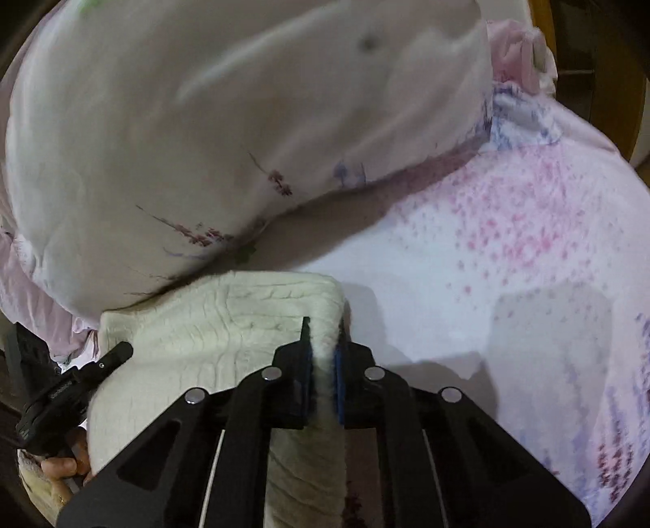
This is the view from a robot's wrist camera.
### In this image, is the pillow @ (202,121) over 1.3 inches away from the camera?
yes

